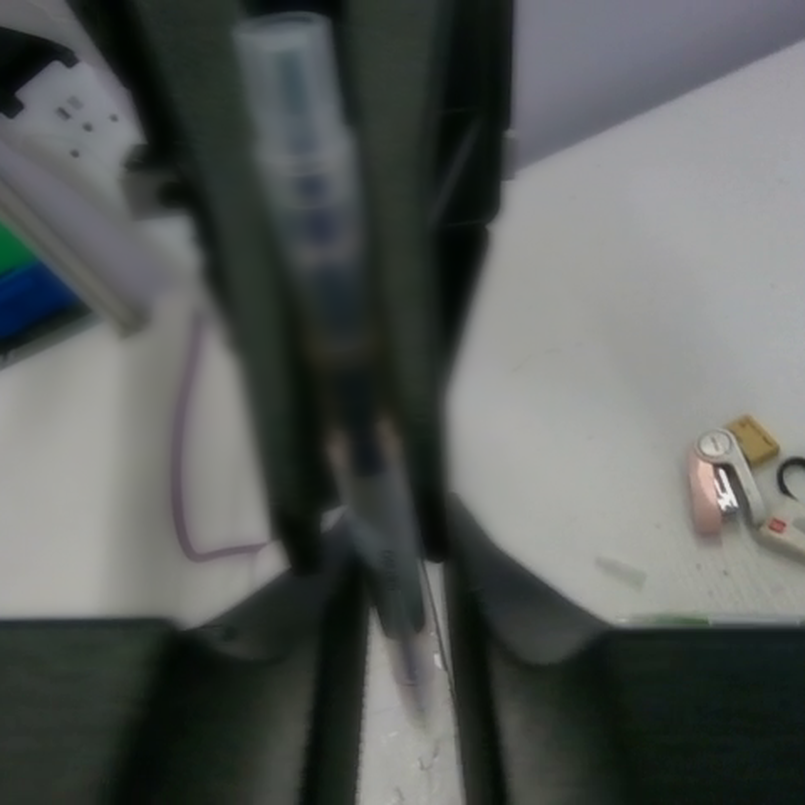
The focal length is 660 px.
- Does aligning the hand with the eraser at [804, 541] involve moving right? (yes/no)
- yes
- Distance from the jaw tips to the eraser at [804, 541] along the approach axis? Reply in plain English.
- That'd be 4.2 inches.
